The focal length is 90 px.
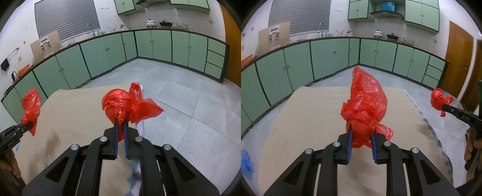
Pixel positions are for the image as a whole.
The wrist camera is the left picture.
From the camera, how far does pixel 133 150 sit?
2.61 inches

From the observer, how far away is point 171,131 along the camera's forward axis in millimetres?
669

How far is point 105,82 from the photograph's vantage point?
1.528 metres

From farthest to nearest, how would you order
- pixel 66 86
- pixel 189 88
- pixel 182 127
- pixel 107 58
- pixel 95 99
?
pixel 107 58
pixel 66 86
pixel 189 88
pixel 182 127
pixel 95 99

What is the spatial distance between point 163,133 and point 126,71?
132.8 centimetres

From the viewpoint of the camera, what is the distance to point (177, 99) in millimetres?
914

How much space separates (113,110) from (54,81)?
1.530 m

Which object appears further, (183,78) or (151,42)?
(151,42)

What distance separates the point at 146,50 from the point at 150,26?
2.135 ft

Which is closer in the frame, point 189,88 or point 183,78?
point 189,88

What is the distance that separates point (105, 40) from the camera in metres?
1.464

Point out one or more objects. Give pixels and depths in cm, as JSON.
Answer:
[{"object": "smaller knotted red bag", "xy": [118, 104], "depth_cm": 12.6}]

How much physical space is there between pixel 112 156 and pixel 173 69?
1.805 metres

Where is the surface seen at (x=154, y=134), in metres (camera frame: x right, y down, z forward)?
(0.275, 0.296, 0.690)

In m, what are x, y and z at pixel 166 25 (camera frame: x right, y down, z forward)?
(0.956, -1.537, 1.304)

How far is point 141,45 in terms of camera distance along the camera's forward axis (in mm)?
1891

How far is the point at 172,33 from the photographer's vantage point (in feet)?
3.956

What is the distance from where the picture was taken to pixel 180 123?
2.286 feet
